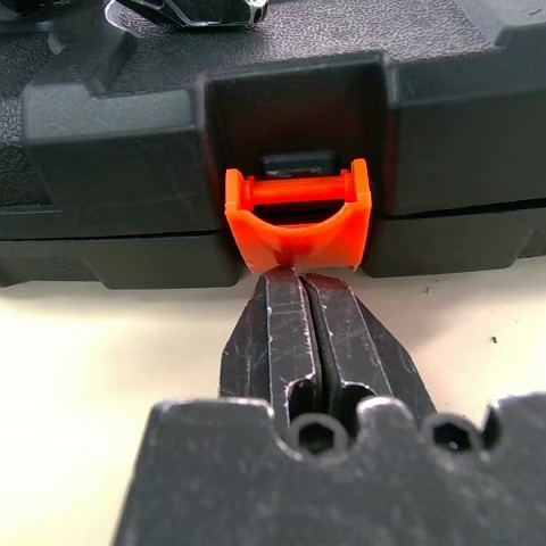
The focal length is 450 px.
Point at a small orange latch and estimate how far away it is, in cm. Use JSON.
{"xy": [333, 241], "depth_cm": 9.0}
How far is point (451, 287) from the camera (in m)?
0.118
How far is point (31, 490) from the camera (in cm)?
10.3
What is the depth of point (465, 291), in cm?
11.7
